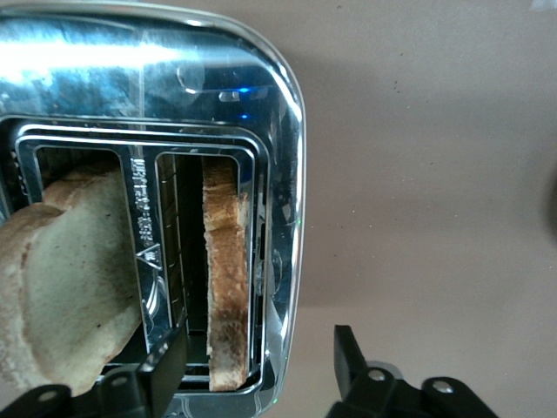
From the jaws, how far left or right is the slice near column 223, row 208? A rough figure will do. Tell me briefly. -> Looks like 15 millimeters to the left.
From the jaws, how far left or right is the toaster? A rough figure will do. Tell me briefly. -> Looks like 39 millimeters to the left.
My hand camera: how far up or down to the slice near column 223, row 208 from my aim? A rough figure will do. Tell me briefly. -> Roughly 65 millimeters up.
